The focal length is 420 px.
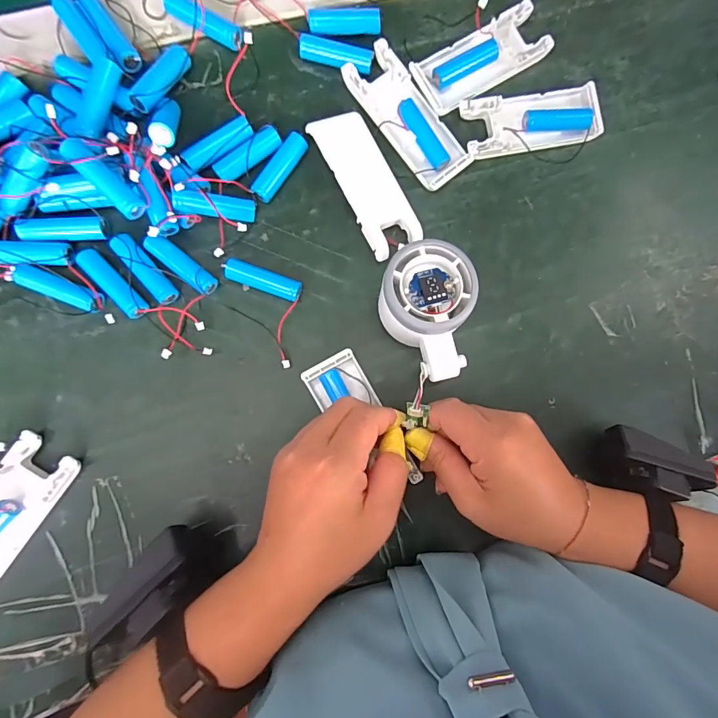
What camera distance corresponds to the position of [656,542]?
0.762 ft

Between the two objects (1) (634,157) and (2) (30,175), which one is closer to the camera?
(2) (30,175)

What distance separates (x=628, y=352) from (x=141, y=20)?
41.8 centimetres

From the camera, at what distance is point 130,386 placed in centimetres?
30.2

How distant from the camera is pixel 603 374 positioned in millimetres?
304

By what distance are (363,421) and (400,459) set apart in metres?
0.036

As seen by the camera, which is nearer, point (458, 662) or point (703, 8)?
point (458, 662)

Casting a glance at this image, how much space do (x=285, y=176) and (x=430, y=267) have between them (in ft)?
0.416

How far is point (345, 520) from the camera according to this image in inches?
8.65

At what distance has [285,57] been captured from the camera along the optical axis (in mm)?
323

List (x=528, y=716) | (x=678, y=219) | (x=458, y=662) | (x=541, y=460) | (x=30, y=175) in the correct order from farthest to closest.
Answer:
(x=678, y=219), (x=30, y=175), (x=541, y=460), (x=458, y=662), (x=528, y=716)

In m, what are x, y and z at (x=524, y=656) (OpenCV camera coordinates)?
(0.087, 0.155, 0.197)

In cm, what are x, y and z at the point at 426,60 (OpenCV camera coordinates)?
(5.2, -21.4, 31.7)

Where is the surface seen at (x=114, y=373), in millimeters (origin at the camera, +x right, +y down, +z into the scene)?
(-162, 12, 303)

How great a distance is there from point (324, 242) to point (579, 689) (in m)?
0.303

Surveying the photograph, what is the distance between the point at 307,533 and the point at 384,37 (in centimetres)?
33.7

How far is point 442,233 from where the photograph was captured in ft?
1.040

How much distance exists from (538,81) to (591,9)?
72 millimetres

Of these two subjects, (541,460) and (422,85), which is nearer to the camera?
(541,460)

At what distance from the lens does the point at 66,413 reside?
30.0 centimetres

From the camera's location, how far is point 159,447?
0.300 m

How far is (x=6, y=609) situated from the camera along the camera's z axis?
0.944ft

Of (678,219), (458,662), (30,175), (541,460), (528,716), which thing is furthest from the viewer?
(678,219)
